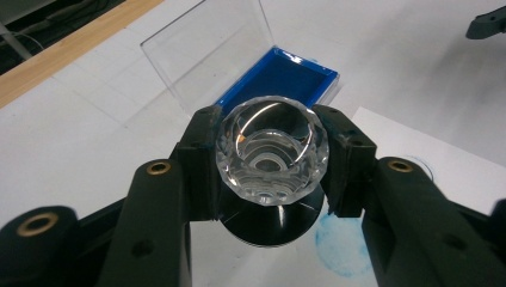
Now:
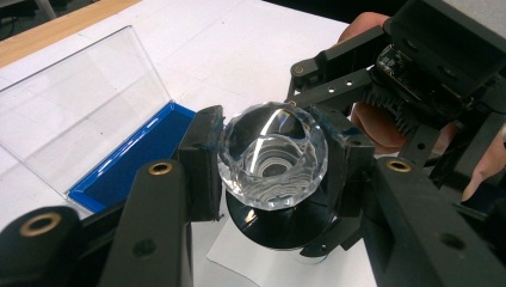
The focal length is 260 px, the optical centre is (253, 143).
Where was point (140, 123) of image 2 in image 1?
[248, 66]
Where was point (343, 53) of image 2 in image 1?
out of view
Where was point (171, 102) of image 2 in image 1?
[274, 47]
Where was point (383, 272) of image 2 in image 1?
on the gripper
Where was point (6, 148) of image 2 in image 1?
[162, 78]
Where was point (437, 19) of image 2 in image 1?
out of view
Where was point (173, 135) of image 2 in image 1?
[279, 77]
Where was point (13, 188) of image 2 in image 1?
[156, 115]
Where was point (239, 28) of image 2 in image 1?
out of view
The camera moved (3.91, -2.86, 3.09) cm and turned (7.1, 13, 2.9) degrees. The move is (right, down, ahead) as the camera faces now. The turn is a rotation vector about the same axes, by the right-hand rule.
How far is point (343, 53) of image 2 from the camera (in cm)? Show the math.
In image 1: out of view, so can't triangulate
Estimated depth ~ 14.5 cm
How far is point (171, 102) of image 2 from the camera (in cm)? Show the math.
In image 1: (274, 47)
Lens distortion: small
Without the rotation = (274, 47) rotated by (-7.1, -13, -2.9) degrees = (211, 82)
Shift in x = 211 - 171 = 40 px
Pixels from centre = 211 - 253 = -42 px
Depth = (focal length * move right - pixels from centre * move ahead) / shift = (260 * 3.91 - (-42) * 3.09) / 40 = (1016.6 - (-129.78)) / 40 = 1146.38 / 40 = 28.7 cm
